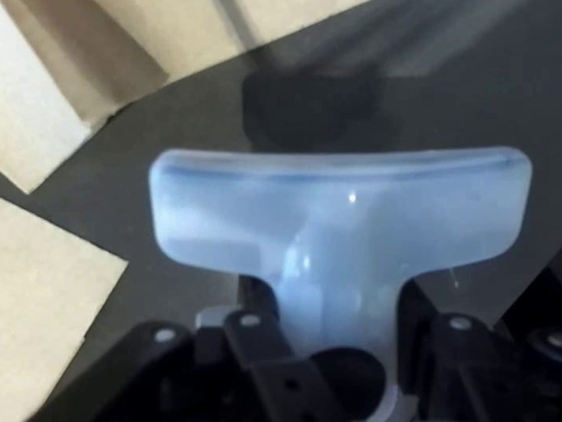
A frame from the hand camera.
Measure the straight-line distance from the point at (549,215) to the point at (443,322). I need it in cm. 12.1 centimeters
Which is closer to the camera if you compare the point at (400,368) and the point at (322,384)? The point at (322,384)
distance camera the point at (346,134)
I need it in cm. 21.7 centimeters
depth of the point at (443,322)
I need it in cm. 13.7 centimeters
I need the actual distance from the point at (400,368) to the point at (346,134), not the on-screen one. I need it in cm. 9.2 centimeters
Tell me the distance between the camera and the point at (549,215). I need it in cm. 23.6 centimeters
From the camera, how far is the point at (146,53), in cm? 19.2 centimeters
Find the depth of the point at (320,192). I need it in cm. 13.5 centimeters
